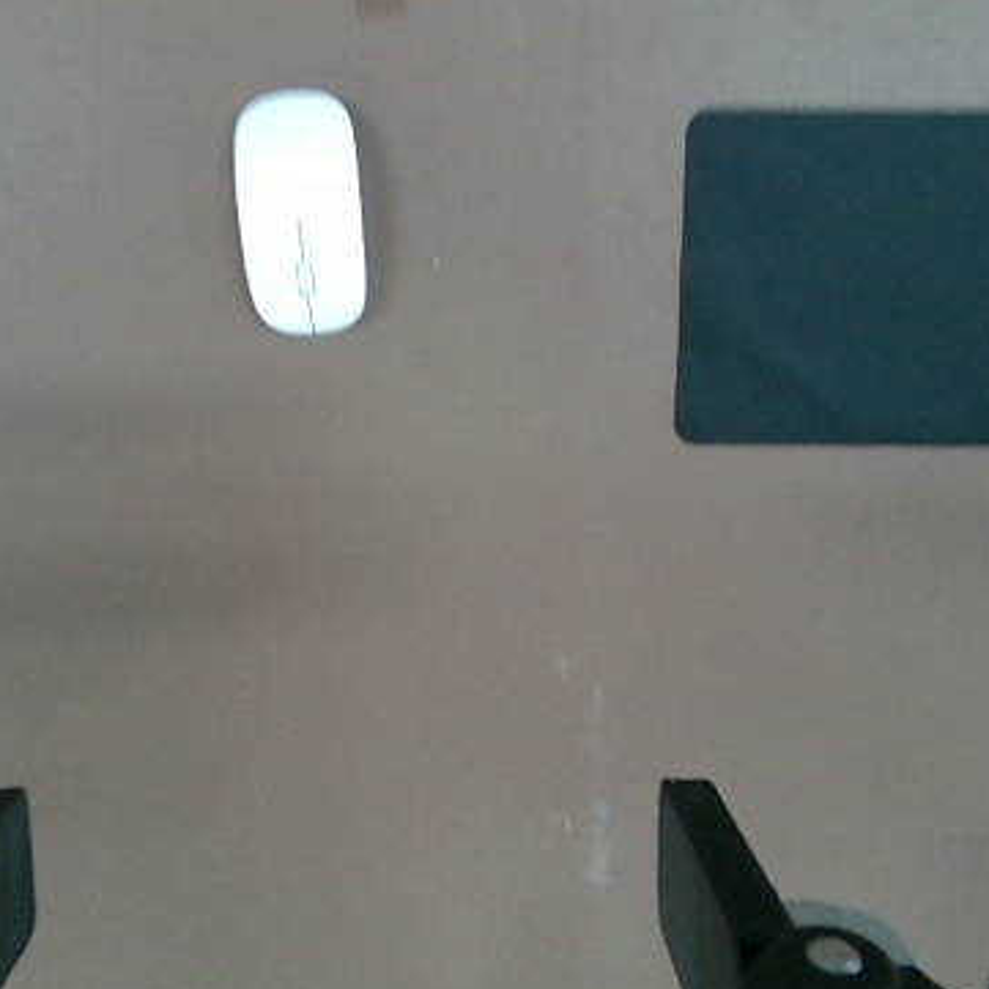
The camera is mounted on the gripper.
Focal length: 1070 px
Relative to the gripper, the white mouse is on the left.
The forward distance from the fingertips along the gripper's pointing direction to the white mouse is 345 millimetres.
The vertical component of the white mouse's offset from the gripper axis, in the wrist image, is 146 millimetres up.
